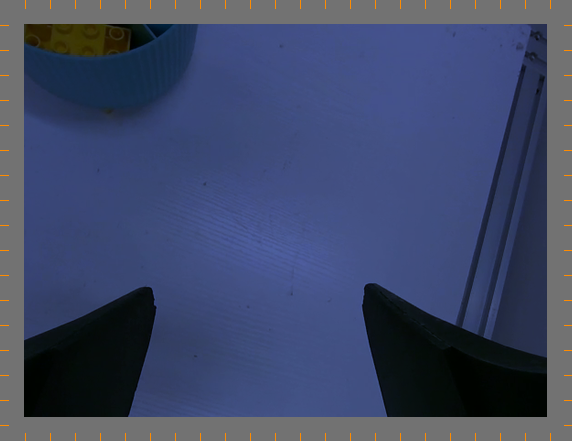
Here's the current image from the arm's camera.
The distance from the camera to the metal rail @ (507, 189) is 41 centimeters.
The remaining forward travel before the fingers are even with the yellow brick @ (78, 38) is 17 centimeters.
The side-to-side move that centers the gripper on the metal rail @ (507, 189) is 28 centimeters to the right.
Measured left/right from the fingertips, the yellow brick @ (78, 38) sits 12 centimeters to the left.
